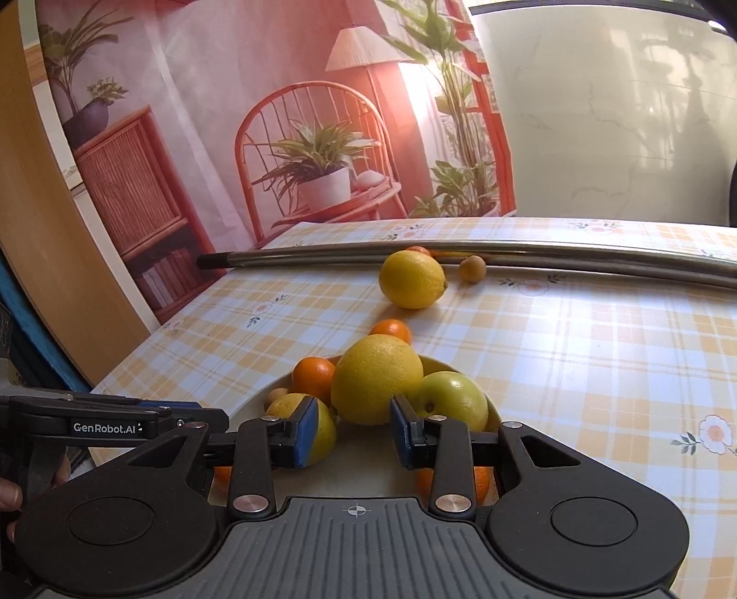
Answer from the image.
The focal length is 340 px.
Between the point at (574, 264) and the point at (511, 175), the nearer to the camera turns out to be the point at (574, 264).
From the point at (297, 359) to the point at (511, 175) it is 1129 millimeters.
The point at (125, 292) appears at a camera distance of 1039 millimeters.
